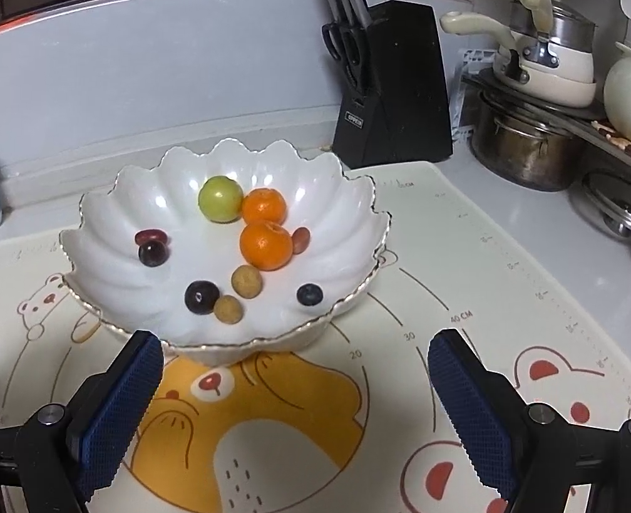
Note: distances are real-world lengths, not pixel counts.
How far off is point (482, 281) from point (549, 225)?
180 mm

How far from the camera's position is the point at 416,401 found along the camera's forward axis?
0.865 feet

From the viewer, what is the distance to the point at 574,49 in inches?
15.50

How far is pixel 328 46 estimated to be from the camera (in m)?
0.450

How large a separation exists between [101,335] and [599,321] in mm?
478

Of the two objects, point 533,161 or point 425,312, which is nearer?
point 425,312

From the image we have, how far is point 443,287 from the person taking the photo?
0.355m

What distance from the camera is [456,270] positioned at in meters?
0.376

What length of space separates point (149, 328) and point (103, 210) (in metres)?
0.142

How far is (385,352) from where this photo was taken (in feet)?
0.978

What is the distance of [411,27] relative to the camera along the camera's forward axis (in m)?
0.398

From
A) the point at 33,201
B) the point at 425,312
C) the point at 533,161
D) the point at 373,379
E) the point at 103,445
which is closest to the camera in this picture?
the point at 103,445

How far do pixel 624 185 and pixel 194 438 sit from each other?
64.4 centimetres

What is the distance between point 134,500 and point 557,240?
0.510 meters

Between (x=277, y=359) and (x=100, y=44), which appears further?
(x=100, y=44)

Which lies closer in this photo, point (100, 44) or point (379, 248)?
point (379, 248)

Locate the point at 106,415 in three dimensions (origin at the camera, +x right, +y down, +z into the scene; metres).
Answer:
(-0.048, 0.038, 0.075)

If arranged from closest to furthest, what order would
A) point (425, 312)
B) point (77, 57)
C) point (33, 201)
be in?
point (425, 312) → point (77, 57) → point (33, 201)

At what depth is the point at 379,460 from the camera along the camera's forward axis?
0.229 meters

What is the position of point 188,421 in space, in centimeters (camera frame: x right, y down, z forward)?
(-8.7, 11.6, 24.2)

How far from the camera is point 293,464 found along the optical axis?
0.738 ft

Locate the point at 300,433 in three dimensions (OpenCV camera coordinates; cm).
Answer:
(-0.9, 12.0, 24.3)

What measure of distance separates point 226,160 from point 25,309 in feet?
0.900
